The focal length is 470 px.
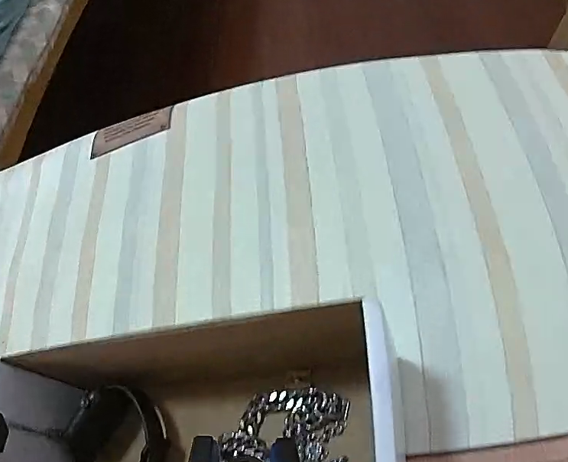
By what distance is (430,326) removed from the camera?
0.205 m

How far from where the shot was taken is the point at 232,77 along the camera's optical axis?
1.071 meters

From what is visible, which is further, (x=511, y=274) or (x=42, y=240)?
(x=42, y=240)

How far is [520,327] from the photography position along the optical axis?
7.52 inches

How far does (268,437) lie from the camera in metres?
0.199

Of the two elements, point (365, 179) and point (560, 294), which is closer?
point (560, 294)

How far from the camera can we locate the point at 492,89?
0.853 feet

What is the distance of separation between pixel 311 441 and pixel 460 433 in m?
0.066

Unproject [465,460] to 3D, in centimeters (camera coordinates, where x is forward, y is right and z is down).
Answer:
(17.0, 7.9, 9.2)

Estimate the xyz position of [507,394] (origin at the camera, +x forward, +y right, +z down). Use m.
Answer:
(0.179, 0.099, 0.065)

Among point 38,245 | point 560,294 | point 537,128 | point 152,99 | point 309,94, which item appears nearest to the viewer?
point 560,294

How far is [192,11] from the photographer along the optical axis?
1305 mm

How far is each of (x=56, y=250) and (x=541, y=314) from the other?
1.015ft

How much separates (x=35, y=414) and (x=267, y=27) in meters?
1.122

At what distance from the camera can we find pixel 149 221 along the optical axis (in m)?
0.293

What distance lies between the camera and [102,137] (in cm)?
35.7

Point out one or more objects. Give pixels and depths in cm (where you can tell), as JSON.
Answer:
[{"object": "silver chain", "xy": [300, 413]}, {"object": "striped worktop", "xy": [476, 210], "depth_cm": 22.5}, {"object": "open cardboard box", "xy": [381, 394], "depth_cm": 12.9}]

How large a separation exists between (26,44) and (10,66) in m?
0.061
